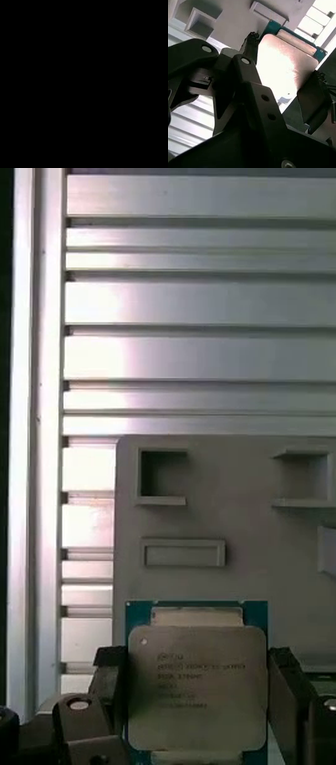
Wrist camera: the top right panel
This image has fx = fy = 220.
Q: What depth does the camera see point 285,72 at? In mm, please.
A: It's about 145 millimeters away.
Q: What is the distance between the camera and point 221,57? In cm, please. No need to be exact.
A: I'd say 11 centimeters.
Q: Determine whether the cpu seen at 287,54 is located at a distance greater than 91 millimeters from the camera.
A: Yes
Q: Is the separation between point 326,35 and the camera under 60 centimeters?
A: Yes
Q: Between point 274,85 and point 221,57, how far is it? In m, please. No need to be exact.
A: About 0.05 meters, straight-line.
